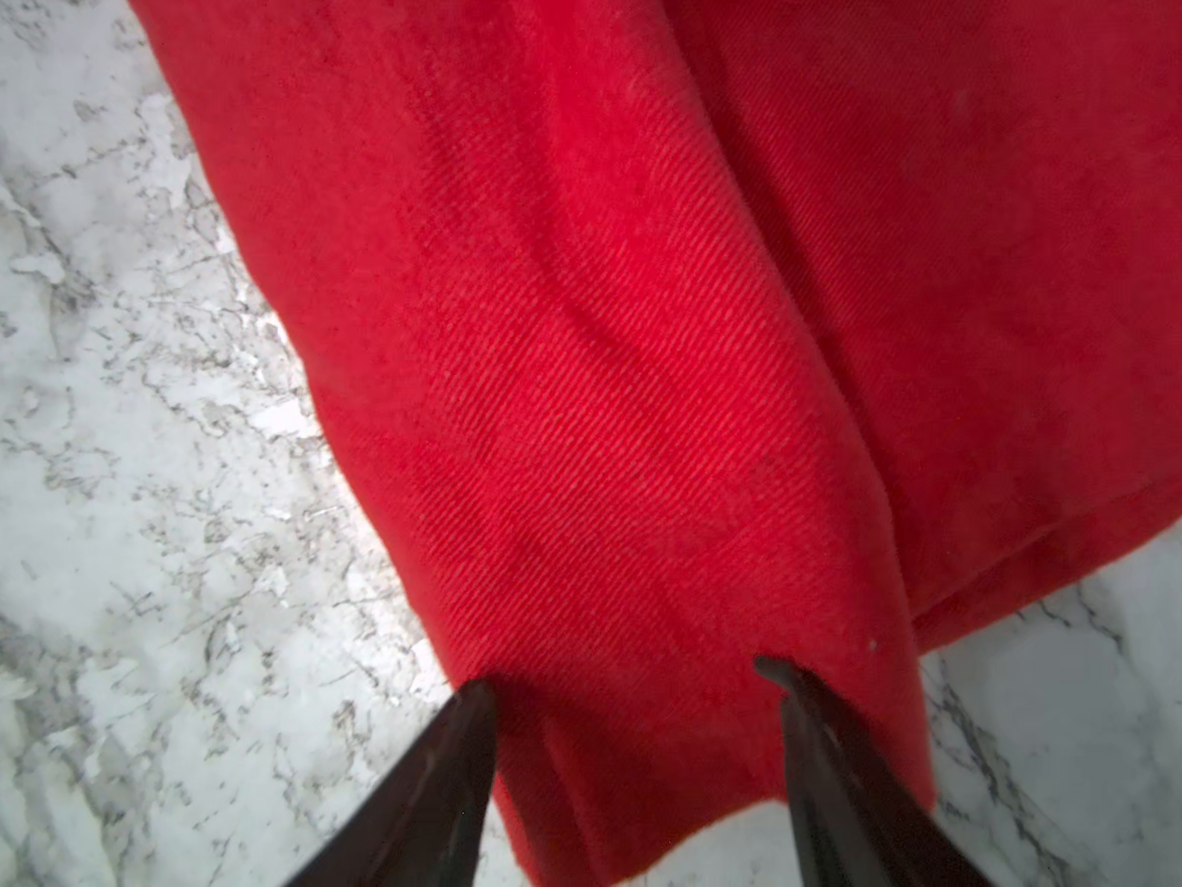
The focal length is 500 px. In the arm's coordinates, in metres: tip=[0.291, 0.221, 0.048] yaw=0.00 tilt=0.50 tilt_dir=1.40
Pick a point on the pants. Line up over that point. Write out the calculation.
Pants: pixel (637, 342)
Going straight down, the gripper lands at: (641, 710)
Offset right in the image ≈ -0.002 m
Offset up in the image ≈ 0.064 m
Image right, in the arm's axes = (cos(yaw), sin(yaw)) = (cos(0.00), sin(0.00)) = (1.000, 0.000)
Image up, in the arm's axes = (-sin(yaw), cos(yaw)) = (0.000, 1.000)
Move = offset right × image right + offset up × image up = -0.002 × (1.000, 0.000) + 0.064 × (0.000, 1.000) = (-0.002, 0.064) m
Target = tip + move = (0.291, 0.221) + (-0.002, 0.064) = (0.289, 0.285) m
Length of the move = √((-0.002)² + 0.064²) = 0.064 m
Lined up before the move (within 0.02 m)? 0.064 ≥ 0.02, so no
